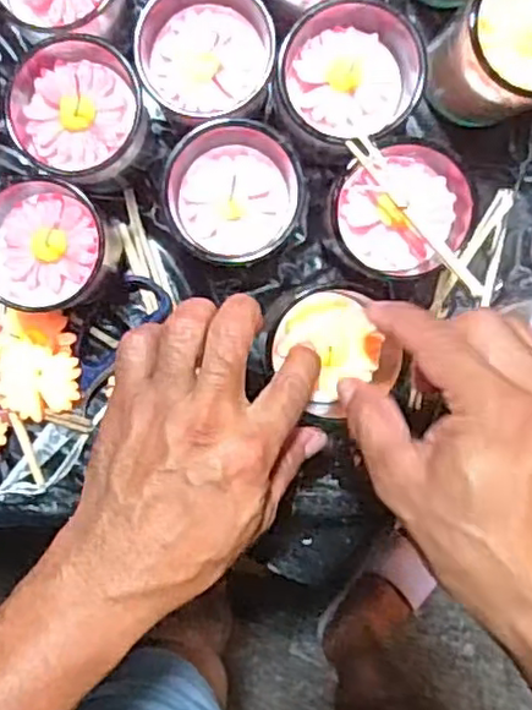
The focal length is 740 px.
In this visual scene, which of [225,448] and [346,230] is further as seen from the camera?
[346,230]

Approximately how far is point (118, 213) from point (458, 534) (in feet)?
0.894

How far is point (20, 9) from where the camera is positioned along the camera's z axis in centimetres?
38.1

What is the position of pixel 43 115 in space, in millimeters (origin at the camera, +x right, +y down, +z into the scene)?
(-120, -129, 383)

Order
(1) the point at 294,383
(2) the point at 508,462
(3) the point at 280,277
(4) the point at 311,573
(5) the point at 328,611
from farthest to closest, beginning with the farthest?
(5) the point at 328,611 → (4) the point at 311,573 → (3) the point at 280,277 → (1) the point at 294,383 → (2) the point at 508,462

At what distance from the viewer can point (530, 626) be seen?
0.310 m

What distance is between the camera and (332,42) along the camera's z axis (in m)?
0.386

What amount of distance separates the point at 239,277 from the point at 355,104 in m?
0.132

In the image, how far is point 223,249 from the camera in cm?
40.4

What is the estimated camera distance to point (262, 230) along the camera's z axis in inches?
16.08

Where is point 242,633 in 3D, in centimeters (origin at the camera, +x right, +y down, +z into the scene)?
(-4.2, 44.8, 124.1)

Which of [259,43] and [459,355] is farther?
[259,43]

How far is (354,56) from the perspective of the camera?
15.23 inches

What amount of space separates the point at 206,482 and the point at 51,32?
9.71 inches

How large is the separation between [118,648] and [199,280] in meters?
0.225

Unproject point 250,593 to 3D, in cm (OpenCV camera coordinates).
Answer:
(-3.0, 38.0, 122.9)

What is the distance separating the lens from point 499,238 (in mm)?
481

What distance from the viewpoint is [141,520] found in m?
0.336

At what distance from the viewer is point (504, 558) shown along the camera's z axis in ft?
1.000

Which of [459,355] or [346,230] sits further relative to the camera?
[346,230]

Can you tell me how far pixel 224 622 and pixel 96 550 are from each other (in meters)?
0.592

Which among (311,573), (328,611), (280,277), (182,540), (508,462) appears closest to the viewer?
(508,462)

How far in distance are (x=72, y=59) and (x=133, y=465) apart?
0.218 meters
